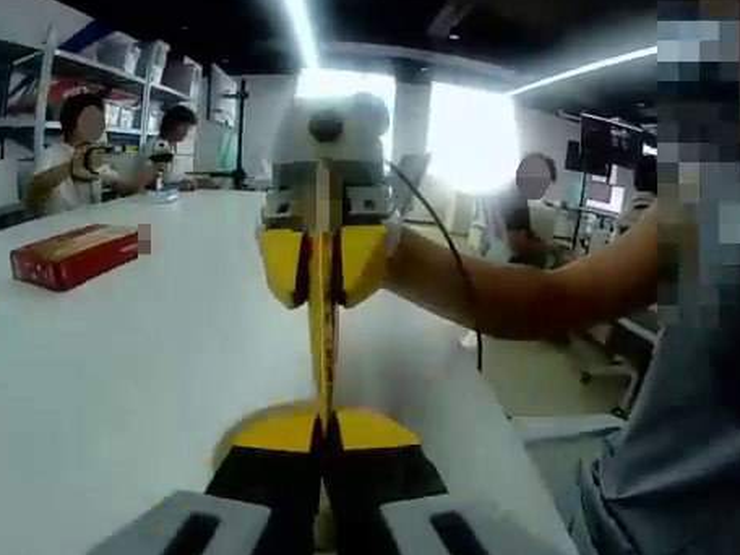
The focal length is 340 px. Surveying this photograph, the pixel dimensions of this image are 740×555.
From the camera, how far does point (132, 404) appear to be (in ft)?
0.668

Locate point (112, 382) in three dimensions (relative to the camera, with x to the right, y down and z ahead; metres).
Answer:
(-0.212, 0.093, 0.219)

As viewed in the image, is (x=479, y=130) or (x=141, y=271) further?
(x=479, y=130)

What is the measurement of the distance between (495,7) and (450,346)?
151.85 inches

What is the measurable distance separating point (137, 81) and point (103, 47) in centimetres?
60.3

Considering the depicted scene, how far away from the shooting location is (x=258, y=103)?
448.6 cm

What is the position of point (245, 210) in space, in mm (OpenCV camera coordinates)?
(-448, -242, 1168)

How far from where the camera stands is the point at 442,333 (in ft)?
1.309

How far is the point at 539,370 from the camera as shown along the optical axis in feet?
5.586

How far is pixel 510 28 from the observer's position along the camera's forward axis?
9.823ft

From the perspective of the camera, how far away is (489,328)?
353mm

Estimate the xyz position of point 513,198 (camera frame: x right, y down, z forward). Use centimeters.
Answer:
(91.1, -47.7, 198.4)

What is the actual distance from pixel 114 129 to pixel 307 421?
3534mm

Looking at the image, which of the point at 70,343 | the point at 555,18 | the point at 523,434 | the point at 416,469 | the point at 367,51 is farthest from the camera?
the point at 367,51

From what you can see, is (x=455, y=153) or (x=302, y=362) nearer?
(x=302, y=362)

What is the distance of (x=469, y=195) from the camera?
5.097m

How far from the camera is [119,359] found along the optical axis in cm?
25.0

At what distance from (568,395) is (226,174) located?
2.377 m

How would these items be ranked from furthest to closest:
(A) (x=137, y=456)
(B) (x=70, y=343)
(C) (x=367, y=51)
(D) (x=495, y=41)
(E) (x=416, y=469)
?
(C) (x=367, y=51), (D) (x=495, y=41), (B) (x=70, y=343), (A) (x=137, y=456), (E) (x=416, y=469)

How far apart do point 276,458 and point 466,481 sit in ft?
0.530

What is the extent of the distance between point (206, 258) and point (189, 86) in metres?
4.415

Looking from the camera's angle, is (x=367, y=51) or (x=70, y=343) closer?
(x=70, y=343)

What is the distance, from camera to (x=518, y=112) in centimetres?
487.5
